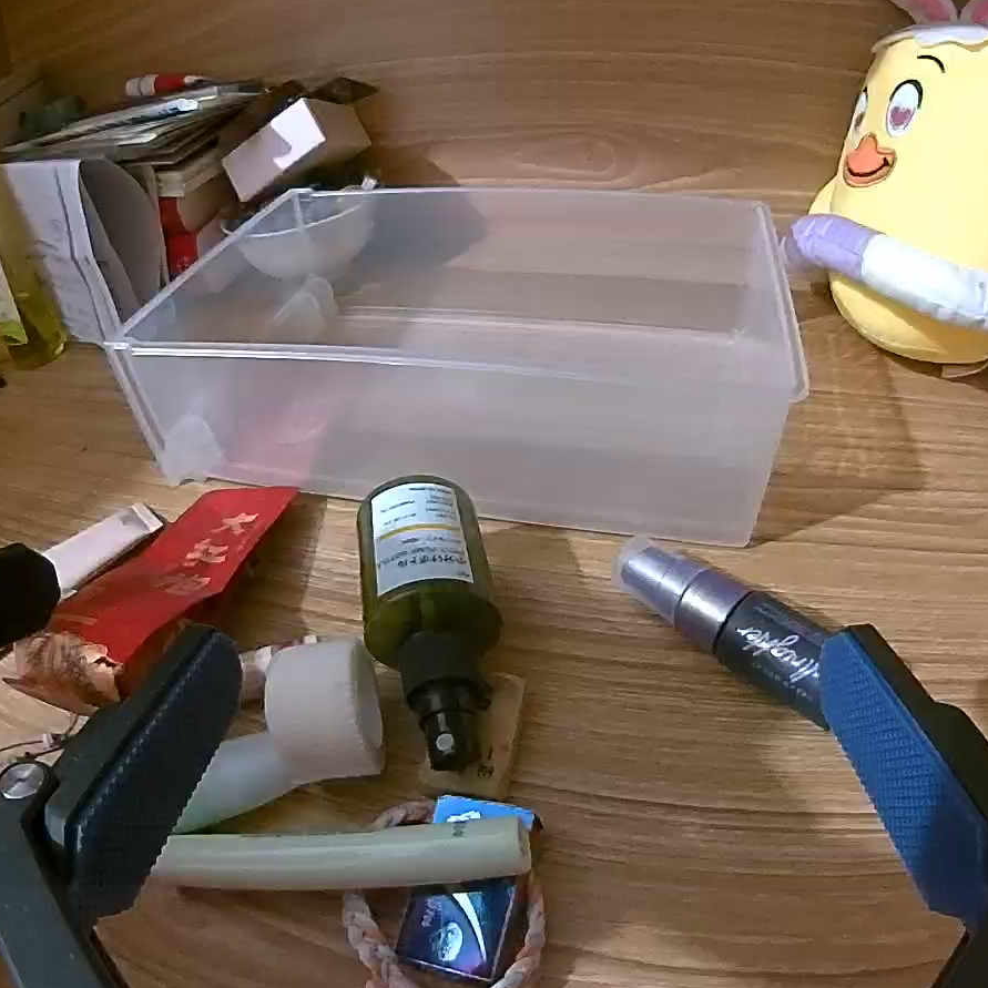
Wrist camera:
**Question:** If a cursor moved straight across the picture from right to left, would it pass the dark green bottle at (431, 618) before the yellow chick plush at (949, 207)?
**Answer:** no

**Question:** To grab the yellow chick plush from the side while staying clear of the dark green bottle at (431, 618), approach from its left or right side, camera's view?
**Answer:** right

**Question:** If y increases upward from the bottom of the image, is the y of the yellow chick plush minus the y of the dark green bottle at (431, 618) negative or positive?
**Answer:** positive

